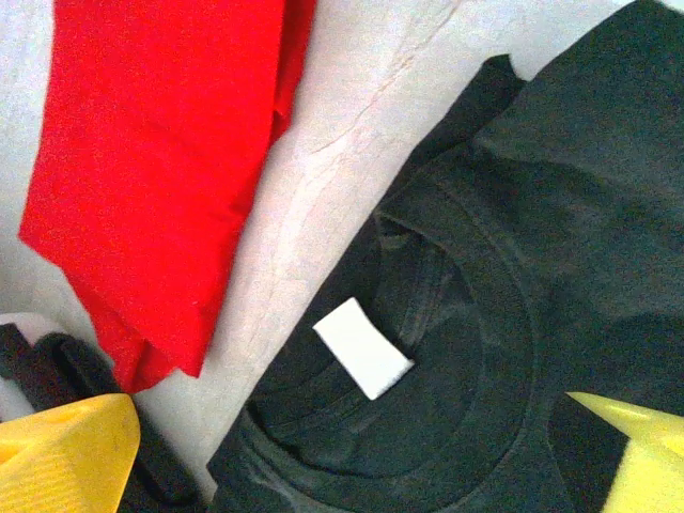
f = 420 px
is it lined up with the black garment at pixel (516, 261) within 1.4 inches or not
Answer in JSON. -> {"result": false}
Advance the TCP 1.5 inches along its approach direction: would it remain short of the white tag? Answer in JSON. -> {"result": true}
Moving forward 6 inches along where it's aimed, does the hand stay short of the black garment? Answer in JSON. -> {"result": false}
Do you need to move left to be aligned with the white tag? Answer in JSON. -> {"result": false}
